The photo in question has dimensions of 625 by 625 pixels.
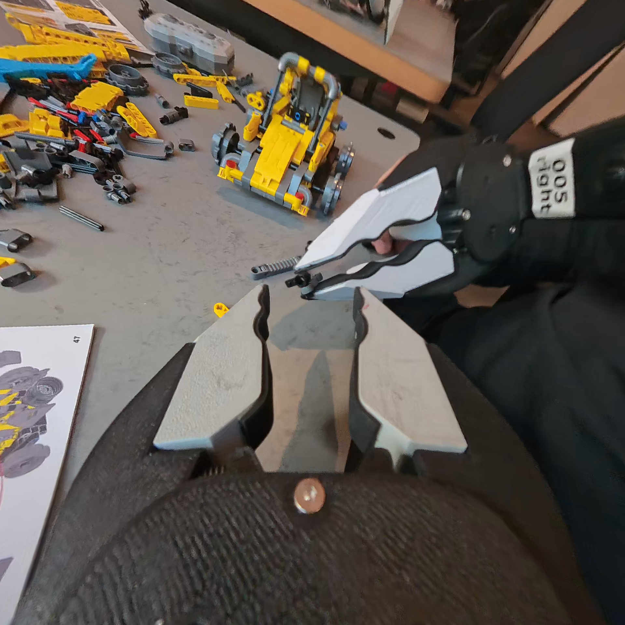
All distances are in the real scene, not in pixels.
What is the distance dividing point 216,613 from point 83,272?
200mm

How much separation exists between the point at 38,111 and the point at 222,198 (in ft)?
0.54

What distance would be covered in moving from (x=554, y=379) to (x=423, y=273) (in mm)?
106

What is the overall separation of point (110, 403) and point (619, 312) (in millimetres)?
320

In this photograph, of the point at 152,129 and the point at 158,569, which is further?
the point at 152,129

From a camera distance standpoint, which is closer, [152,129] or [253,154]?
[253,154]

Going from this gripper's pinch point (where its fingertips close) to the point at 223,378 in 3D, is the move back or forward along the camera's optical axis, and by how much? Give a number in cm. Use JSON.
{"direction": "back", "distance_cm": 7.3}

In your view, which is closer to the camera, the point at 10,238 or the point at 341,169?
the point at 10,238

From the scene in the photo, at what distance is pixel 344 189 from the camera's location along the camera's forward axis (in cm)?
32.1

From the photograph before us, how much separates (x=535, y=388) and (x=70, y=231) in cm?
32.8

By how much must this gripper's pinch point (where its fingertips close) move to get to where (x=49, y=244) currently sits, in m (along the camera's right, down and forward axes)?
(-0.172, -0.029, 0.020)

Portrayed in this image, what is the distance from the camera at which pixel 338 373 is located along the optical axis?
7.35 inches

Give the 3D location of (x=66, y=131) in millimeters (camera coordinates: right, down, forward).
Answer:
(-213, -157, 226)

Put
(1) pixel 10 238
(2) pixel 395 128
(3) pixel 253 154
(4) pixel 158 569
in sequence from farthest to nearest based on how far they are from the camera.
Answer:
(2) pixel 395 128 → (3) pixel 253 154 → (1) pixel 10 238 → (4) pixel 158 569

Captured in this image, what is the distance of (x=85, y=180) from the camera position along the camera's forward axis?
209 millimetres

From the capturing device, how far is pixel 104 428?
0.428 feet

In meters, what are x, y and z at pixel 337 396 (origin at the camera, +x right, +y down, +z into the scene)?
(0.017, 0.057, 0.177)

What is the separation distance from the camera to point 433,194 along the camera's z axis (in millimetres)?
158

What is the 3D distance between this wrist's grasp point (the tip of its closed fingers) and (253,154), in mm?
159

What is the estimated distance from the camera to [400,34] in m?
0.56

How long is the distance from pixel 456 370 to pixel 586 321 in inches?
7.07

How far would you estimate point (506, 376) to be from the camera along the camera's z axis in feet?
0.61

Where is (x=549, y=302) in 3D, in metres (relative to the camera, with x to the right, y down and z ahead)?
(0.192, -0.008, 0.213)

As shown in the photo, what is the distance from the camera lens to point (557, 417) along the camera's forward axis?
0.15 meters

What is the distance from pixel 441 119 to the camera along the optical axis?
2.557 ft

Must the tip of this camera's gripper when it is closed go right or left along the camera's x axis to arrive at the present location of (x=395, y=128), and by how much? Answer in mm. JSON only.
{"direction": "right", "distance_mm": 155}

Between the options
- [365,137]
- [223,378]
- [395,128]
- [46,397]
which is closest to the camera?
[223,378]
